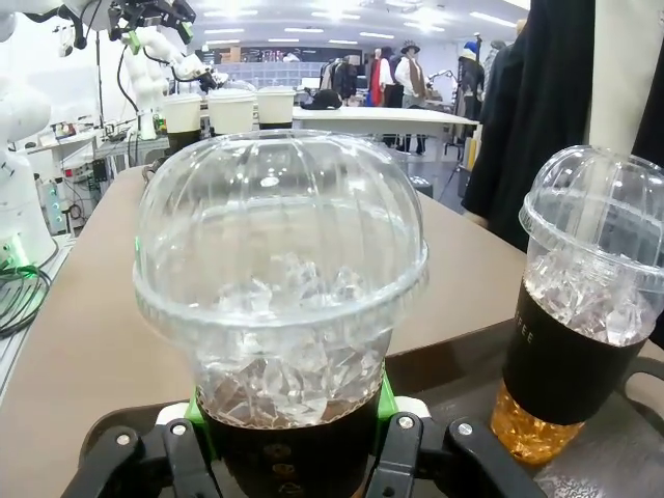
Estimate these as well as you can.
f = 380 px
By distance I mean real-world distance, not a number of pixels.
Prompt: distance point (16, 347) and point (153, 75)
Response: 2.27 m.

Prompt: What's the camera depth reading for point (16, 347)?
Response: 0.45 m.

Prompt: Point (156, 143) vs point (183, 296): is the first one farther from the camera? Reply YES or NO.
Response: YES.

